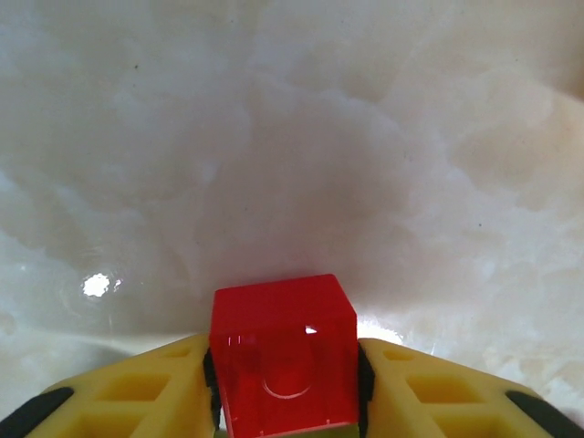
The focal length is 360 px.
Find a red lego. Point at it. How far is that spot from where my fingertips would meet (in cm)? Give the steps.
Where the fingertips would meet: at (289, 353), depth ~ 9.4 cm
Red lego: at (283, 338), depth ~ 7.7 cm
Forward = object depth - fingertip depth = 7.7 - 9.4 = -1.7 cm
Right of the fingertips ~ -0.1 cm
Down from the fingertips ~ -0.9 cm
Straight-line distance = sqrt(forward**2 + right**2 + down**2) = sqrt((-1.7)**2 + (-0.1)**2 + (-0.9)**2) = 1.9 cm
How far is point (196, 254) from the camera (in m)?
0.09
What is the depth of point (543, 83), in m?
0.09
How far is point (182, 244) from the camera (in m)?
0.09
